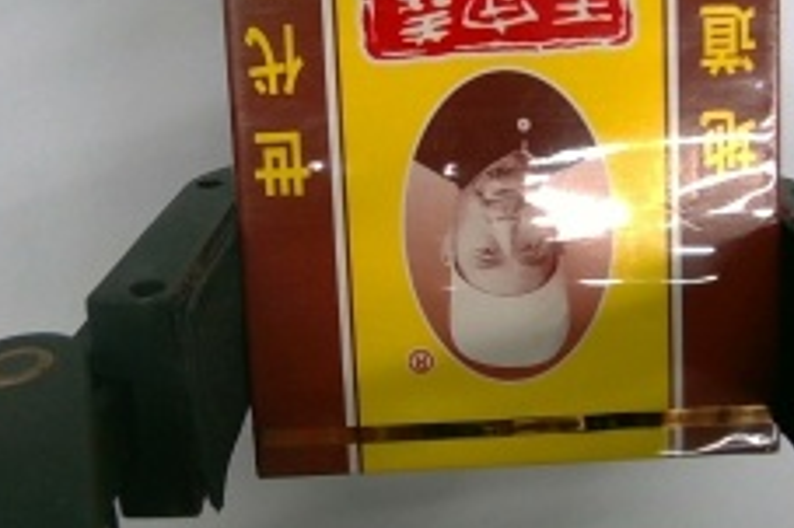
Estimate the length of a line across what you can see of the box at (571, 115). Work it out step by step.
Physical span ≈ 5.6 cm
Opposite edges: (232, 115), (774, 115)
Span in pixels = 774 − 232 = 542 px
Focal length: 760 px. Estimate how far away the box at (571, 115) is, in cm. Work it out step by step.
Distance = focal length × physical span / span in pixels = 760 × 5.6 / 542 = 7.9 cm
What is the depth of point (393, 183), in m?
0.080
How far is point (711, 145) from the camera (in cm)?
7.9
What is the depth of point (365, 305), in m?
0.081
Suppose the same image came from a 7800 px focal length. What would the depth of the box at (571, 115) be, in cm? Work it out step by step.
Distance = focal length × physical span / span in pixels = 7800 × 5.6 / 542 = 80.6 cm
